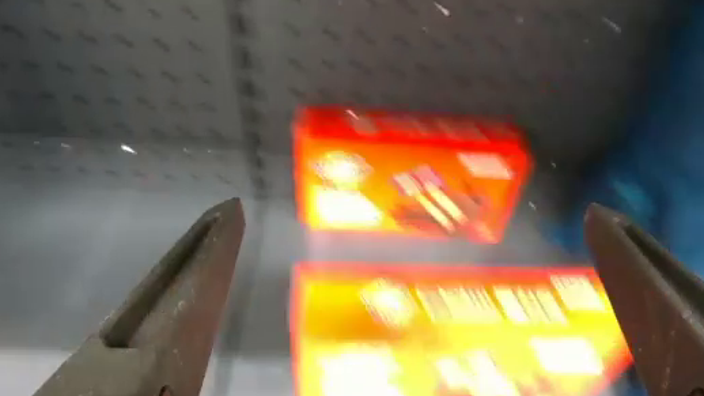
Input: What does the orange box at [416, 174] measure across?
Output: 10.9 cm
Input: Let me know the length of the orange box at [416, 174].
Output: 19.3 cm
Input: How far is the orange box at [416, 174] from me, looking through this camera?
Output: 37.1 cm
